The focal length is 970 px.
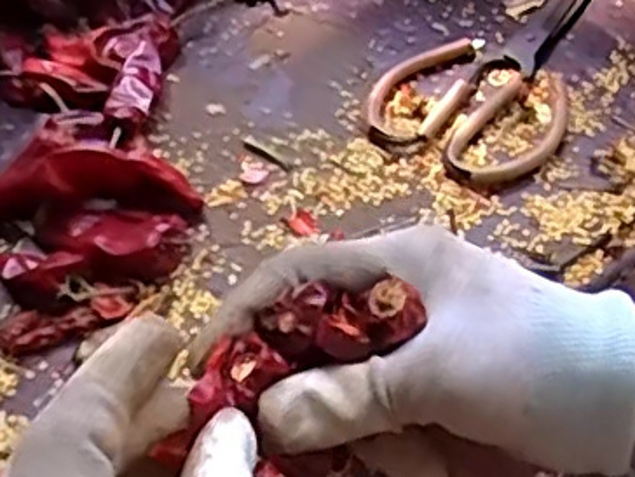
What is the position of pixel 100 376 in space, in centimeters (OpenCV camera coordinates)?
(-5.2, 3.4, 25.0)

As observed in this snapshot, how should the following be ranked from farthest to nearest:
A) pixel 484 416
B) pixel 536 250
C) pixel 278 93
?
1. pixel 278 93
2. pixel 536 250
3. pixel 484 416

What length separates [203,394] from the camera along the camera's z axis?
0.280 m

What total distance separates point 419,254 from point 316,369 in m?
0.050

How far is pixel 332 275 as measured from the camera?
0.318 meters

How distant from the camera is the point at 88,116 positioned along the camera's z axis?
581mm

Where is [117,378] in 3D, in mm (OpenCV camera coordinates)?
(-49, 34, 252)

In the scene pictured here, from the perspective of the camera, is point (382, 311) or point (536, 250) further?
point (536, 250)

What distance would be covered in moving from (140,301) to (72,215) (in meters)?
0.071

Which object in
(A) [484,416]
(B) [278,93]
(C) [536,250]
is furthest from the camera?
(B) [278,93]

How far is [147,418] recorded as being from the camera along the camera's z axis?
0.272m

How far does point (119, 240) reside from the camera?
1.703ft

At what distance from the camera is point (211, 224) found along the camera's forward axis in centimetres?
53.8

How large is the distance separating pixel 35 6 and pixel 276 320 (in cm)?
44.0

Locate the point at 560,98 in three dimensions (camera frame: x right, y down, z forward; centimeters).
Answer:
(14.1, -8.1, 54.7)

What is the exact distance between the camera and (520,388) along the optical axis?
0.950 feet

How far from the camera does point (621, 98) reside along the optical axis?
0.545 meters

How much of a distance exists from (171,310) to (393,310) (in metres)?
0.228

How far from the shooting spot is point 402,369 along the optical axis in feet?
0.965

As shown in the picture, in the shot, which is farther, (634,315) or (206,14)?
(206,14)

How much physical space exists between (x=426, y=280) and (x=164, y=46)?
363mm

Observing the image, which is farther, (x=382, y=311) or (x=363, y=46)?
(x=363, y=46)

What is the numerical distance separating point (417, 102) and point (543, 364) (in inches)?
11.88
